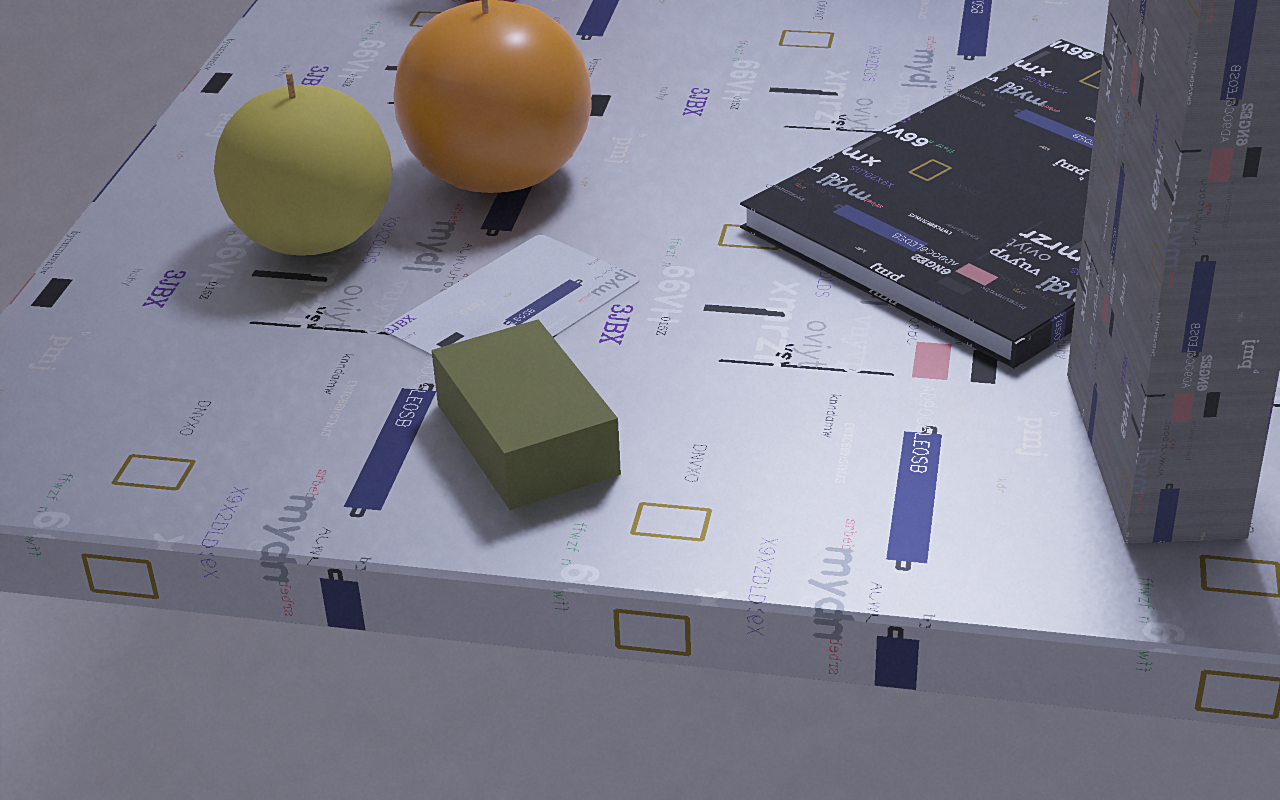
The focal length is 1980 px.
<question>What's farther from the viewpoint: the card at (515, 295) or the block at (526, 413)?</question>
<answer>The card, I'd say.</answer>
<question>Quick one: depth of pixel (123, 778) (mm)?</question>
<answer>Approximately 1564 millimeters.</answer>
<question>How far is the book at (960, 206) from me, looking through this camera (mm)?</question>
<answer>Depth: 771 millimeters.</answer>
<question>ok so pixel (992, 72) and pixel (987, 349), which one is further away from the camera in this shot</question>
<answer>That would be pixel (992, 72).</answer>
<question>Say the depth of pixel (804, 482). [mm]</question>
<answer>Roughly 654 millimeters from the viewpoint.</answer>
